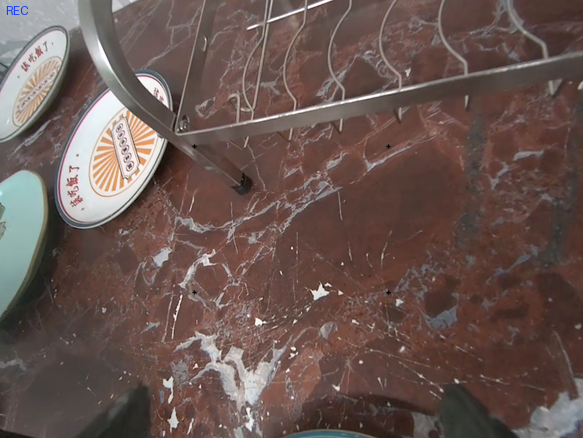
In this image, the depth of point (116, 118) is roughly 38.8 centimeters.
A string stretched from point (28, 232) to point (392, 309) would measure 43.0 centimeters.
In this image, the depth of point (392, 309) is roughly 19.6 centimeters.
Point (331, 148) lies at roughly 24.9 centimeters from the camera.
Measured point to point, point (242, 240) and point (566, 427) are 21.6 centimeters apart.
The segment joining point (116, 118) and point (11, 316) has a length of 24.5 centimeters.
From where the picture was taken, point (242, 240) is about 26.0 centimeters away.
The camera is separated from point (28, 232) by 38.9 centimeters.
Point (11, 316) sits 36.8 centimeters from the camera.
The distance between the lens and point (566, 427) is 14.9 centimeters.
